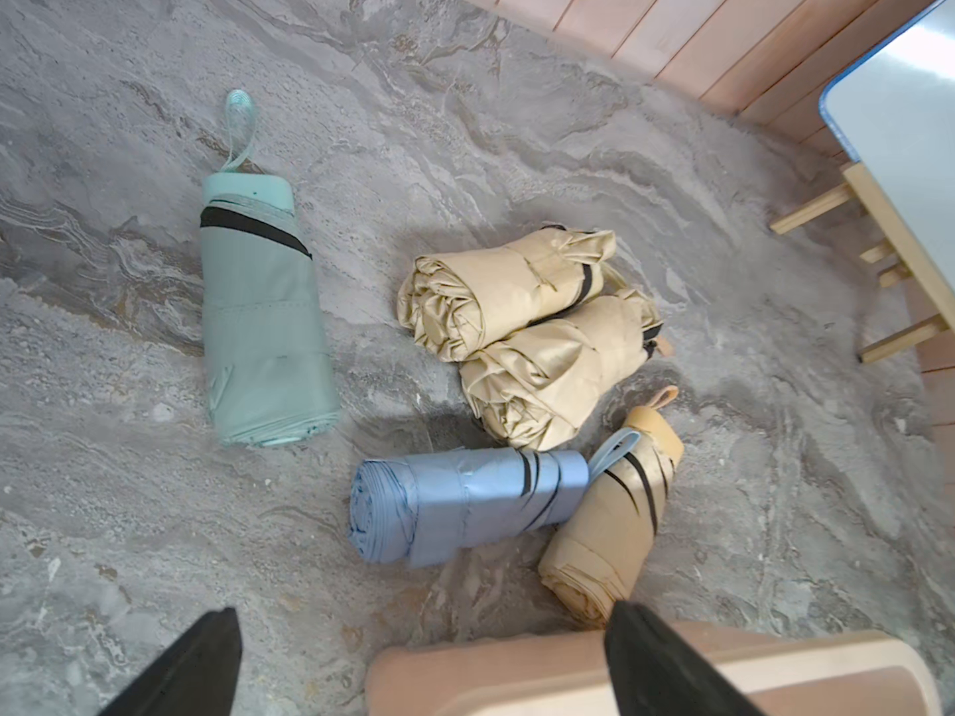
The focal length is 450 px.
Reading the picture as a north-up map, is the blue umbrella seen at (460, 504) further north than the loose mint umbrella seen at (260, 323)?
no

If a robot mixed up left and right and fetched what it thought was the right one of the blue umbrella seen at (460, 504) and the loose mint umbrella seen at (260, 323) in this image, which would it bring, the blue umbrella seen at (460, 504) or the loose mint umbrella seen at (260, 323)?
the loose mint umbrella

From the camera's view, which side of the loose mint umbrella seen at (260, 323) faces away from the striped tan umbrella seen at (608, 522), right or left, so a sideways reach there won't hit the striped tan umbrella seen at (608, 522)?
left

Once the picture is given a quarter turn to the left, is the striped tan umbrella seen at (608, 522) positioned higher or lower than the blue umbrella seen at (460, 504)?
higher

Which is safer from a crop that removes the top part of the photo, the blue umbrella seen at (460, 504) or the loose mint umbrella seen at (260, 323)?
the blue umbrella

